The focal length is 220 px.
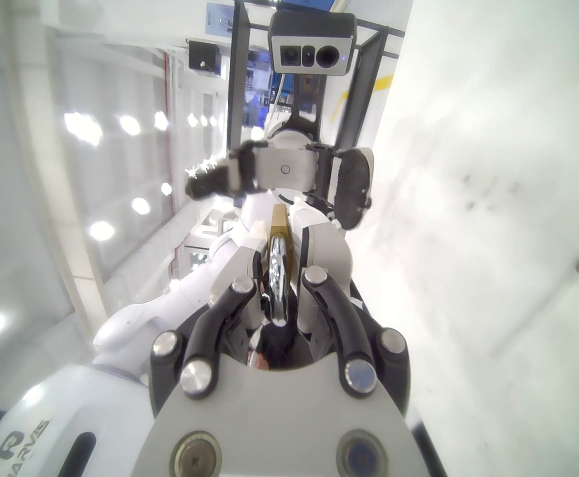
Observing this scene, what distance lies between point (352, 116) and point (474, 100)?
3.434 ft

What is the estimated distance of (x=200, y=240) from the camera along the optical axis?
594.1 centimetres

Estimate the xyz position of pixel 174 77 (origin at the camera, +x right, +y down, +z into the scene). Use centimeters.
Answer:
(-224.7, -312.7, 447.9)

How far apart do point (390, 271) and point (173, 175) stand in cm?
615.0

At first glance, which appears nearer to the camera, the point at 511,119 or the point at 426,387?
the point at 511,119

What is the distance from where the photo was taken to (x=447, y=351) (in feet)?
0.753

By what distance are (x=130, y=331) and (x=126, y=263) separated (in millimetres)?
5044

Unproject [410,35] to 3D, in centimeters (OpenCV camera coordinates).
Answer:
(23.9, -35.4, 37.7)

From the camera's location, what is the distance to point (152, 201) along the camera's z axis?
512.8 cm

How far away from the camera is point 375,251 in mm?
427

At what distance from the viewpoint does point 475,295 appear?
0.681 ft

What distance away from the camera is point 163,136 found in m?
5.073

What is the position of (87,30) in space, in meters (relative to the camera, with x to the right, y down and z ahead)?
(-2.784, -2.812, 2.816)

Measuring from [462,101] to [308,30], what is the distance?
22.1 cm

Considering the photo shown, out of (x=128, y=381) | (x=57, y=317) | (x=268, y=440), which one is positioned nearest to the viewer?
(x=268, y=440)

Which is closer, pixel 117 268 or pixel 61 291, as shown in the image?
pixel 61 291

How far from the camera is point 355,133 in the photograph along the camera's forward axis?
111.3 centimetres

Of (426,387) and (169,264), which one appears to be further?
(169,264)

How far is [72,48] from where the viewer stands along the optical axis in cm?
284.6

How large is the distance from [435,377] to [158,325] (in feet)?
1.599

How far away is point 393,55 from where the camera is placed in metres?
1.221

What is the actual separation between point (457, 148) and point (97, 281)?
189.45 inches

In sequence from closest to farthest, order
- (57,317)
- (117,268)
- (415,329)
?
(415,329)
(57,317)
(117,268)
